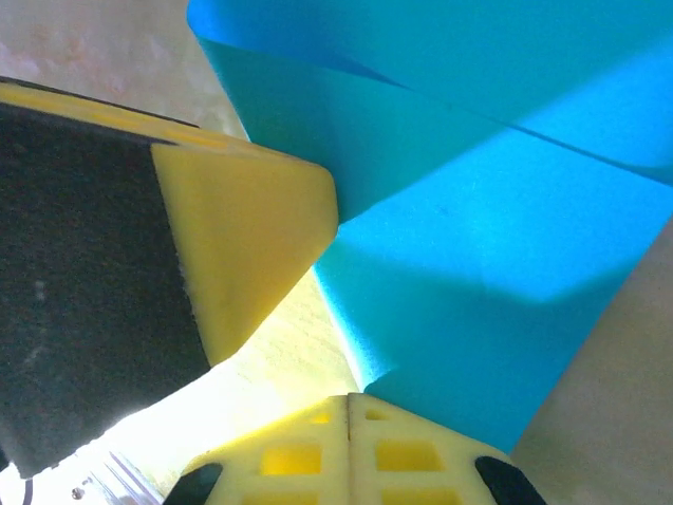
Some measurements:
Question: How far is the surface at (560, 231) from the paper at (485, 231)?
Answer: 1.2 cm.

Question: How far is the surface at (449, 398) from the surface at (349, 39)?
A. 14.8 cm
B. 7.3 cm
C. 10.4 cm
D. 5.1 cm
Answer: B.

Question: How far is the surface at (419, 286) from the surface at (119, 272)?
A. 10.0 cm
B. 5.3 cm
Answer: B.

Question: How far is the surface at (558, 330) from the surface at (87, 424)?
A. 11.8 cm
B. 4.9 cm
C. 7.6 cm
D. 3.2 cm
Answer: C.

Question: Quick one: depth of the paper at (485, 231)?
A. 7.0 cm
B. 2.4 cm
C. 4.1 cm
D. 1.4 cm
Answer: A.

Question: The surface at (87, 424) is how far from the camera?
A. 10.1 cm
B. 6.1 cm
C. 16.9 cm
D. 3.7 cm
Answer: B.

